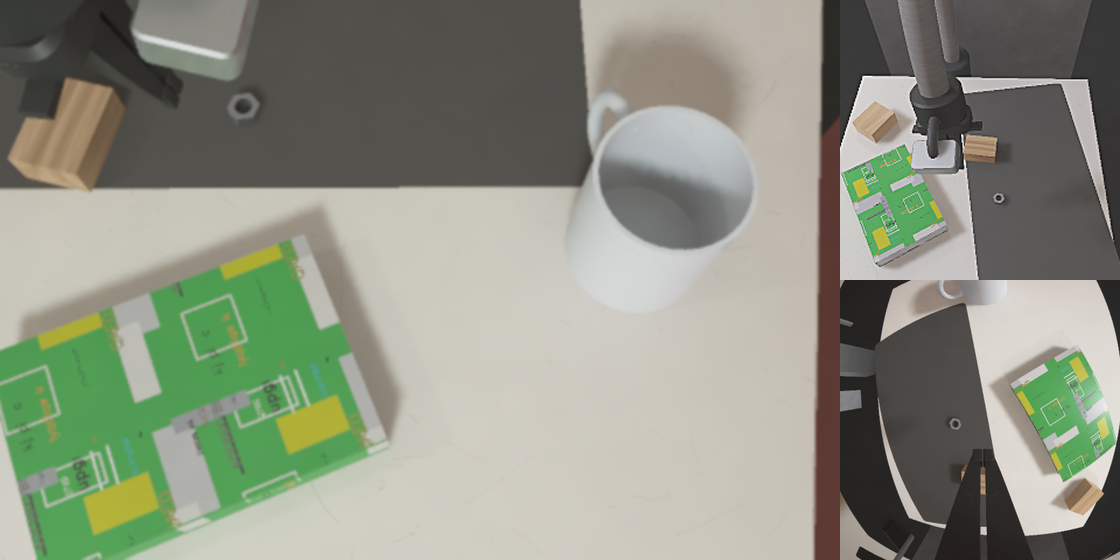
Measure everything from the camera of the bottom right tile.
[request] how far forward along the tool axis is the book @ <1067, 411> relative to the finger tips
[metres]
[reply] About 0.086 m, forward only.
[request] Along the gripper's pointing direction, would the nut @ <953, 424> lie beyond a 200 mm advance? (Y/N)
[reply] N
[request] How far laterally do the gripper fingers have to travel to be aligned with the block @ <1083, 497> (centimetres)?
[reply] Best guess: 20.9 cm right.
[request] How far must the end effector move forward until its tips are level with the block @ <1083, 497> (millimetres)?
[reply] Something like 37 mm.
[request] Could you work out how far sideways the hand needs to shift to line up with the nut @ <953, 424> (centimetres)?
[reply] Roughly 5.3 cm left for the nut @ <953, 424>.
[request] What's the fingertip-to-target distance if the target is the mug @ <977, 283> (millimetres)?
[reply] approx 235 mm
